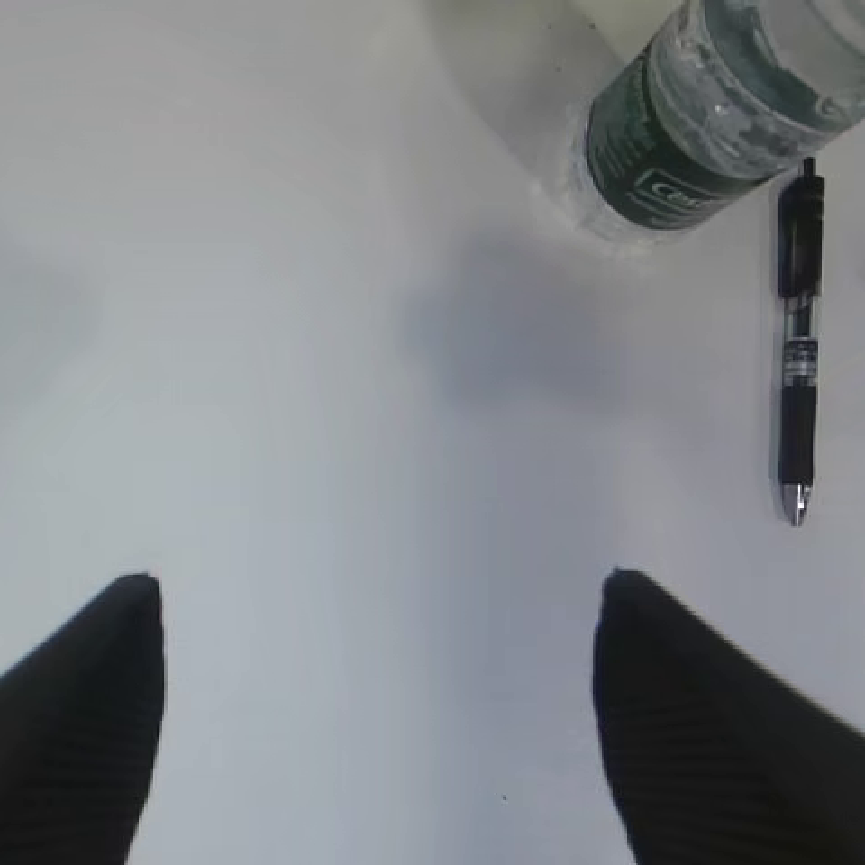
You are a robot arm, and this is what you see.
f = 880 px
To reach the pen near column 802, row 202, which is stationary, would the bottle near column 743, row 85 move closer to the camera or farther from the camera?
(A) closer (B) farther
B
quick one: does the pen near column 802, row 202 have to move left or right to line up with the gripper?
(A) right (B) left
B
Does the bottle near column 743, row 85 have to be shifted right or left in the frame to come in line with the gripper?
(A) right (B) left
B
Hey, if I want the gripper to keep clear of the pen near column 802, row 202, should it head down or up in the picture?
(A) down (B) up
A
